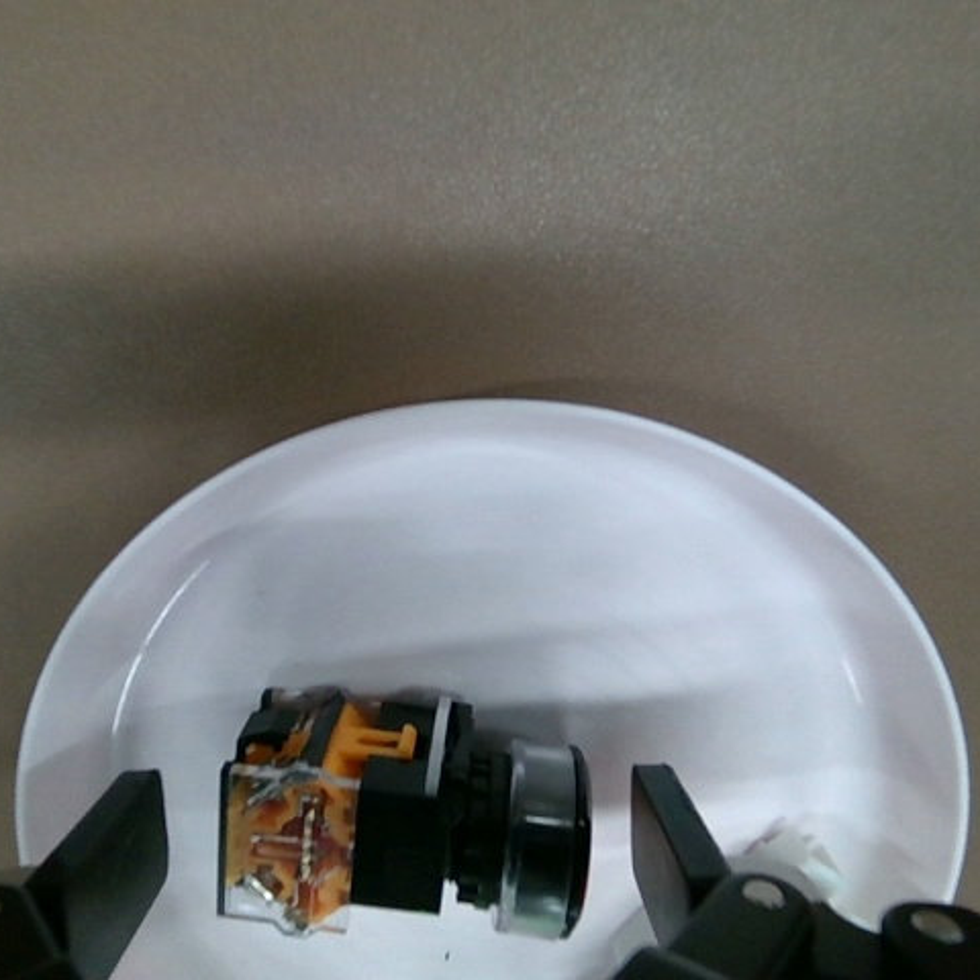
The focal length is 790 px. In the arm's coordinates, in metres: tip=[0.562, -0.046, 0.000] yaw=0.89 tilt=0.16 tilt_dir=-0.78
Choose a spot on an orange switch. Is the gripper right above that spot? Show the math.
Orange switch: pixel (374, 819)
Going straight down, the gripper lands at: (397, 780)
Offset right in the image ≈ -0.003 m
Offset up in the image ≈ 0.010 m (as if seen from straight overhead; perspective puts the point's pixel below the landing spot)
Image right, in the arm's axes = (cos(yaw), sin(yaw)) = (cos(0.89), sin(0.89)) = (0.629, 0.777)
Image up, in the arm's axes = (-sin(yaw), cos(yaw)) = (-0.777, 0.629)
Move = offset right × image right + offset up × image up = -0.003 × (0.629, 0.777) + 0.010 × (-0.777, 0.629) = (-0.010, 0.004) m
New position = tip + move = (0.562, -0.046) + (-0.010, 0.004) = (0.552, -0.042) m
Distance to move = √((-0.010)² + 0.004²) = 0.011 m
Lined up (within 0.02 m)? 0.011 < 0.02, so yes
